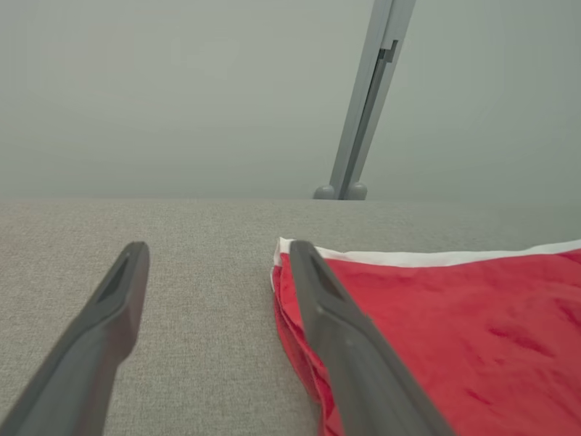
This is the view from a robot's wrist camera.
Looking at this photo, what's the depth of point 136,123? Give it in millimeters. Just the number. 568
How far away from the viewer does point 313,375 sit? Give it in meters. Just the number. 0.196
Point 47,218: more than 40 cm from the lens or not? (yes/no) no
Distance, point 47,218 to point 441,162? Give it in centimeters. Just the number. 72.0
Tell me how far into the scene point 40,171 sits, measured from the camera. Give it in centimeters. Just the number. 56.2
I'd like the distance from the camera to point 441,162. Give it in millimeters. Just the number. 780
